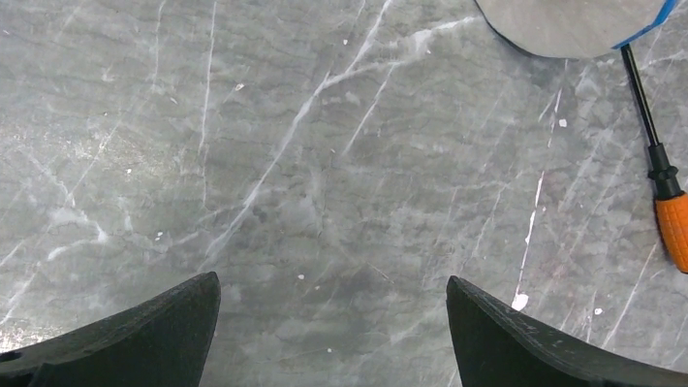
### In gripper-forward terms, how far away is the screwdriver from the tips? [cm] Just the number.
12.0

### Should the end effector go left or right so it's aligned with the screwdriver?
right

